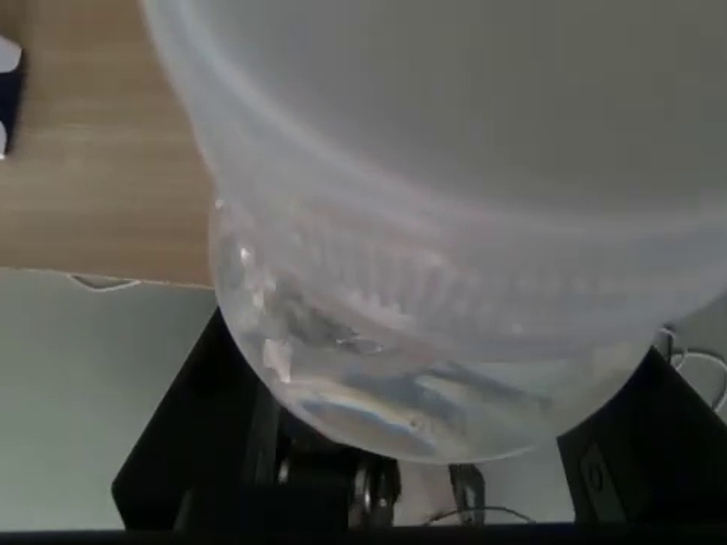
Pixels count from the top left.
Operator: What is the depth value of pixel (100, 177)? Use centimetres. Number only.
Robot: 44.4
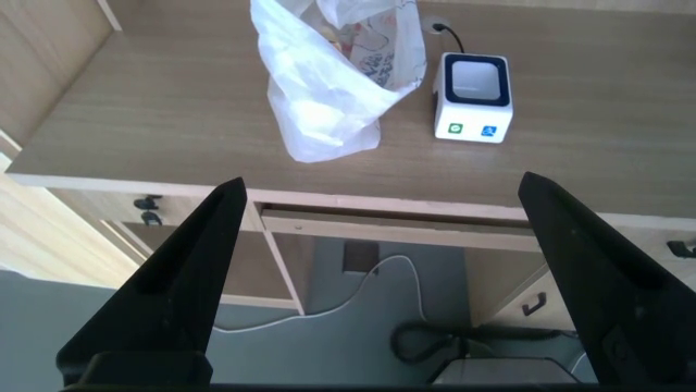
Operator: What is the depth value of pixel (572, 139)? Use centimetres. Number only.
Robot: 51.9
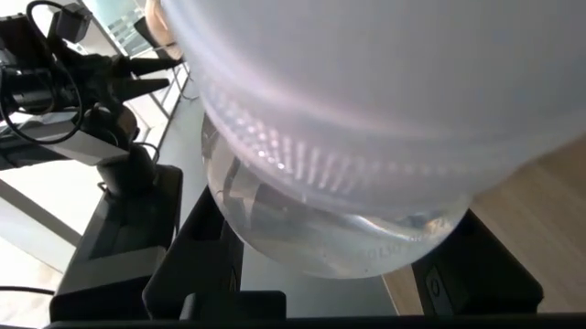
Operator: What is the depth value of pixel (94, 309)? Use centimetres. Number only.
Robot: 40.0
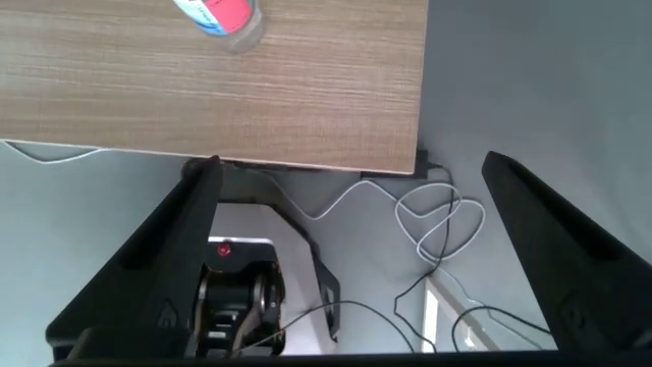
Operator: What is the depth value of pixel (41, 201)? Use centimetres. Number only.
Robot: 111.4
